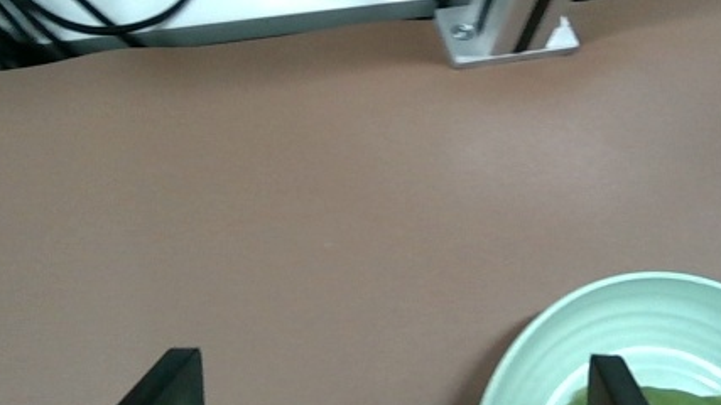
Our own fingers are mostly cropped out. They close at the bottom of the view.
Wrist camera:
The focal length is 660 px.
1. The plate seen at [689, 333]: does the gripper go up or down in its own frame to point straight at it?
Down.
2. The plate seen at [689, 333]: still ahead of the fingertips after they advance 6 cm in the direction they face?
Yes.
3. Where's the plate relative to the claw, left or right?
right
